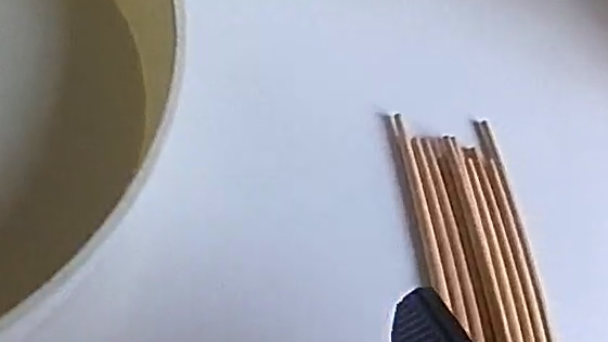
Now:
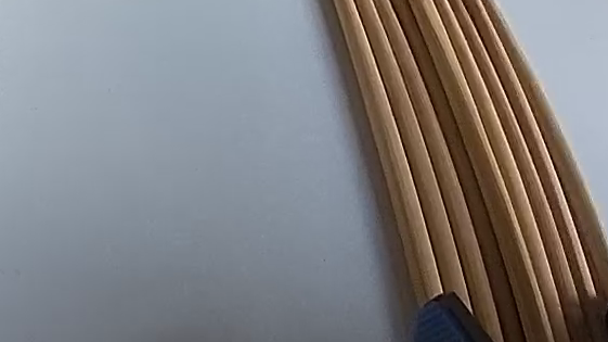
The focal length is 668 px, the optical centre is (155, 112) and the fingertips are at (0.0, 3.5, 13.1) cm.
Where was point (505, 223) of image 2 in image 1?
[502, 332]
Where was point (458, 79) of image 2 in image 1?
[480, 236]
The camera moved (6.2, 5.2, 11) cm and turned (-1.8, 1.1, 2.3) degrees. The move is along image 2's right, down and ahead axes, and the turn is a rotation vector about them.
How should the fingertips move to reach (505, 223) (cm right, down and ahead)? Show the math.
Same point in image 1: (502, 332)
Lens distortion: too large to triangulate
Depth ≈ 15.5 cm
Right of the camera ≈ 9.1 cm
Down from the camera ≈ 2.9 cm
From the fingertips = (right, down, depth) − fingertips = (9.1, 2.9, 15.5) − (0.0, 3.5, 13.1) = (9.1, -0.6, 2.4) cm
Between the fingers? no
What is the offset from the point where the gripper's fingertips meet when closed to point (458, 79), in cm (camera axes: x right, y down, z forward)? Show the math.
Same point in image 1: (480, 236)
Lens distortion: too large to triangulate
Depth ≈ 17.7 cm
Right of the camera ≈ 8.7 cm
Down from the camera ≈ -0.9 cm
From the fingertips = (right, down, depth) − fingertips = (8.7, -0.9, 17.7) − (0.0, 3.5, 13.1) = (8.7, -4.4, 4.6) cm
Between the fingers? no
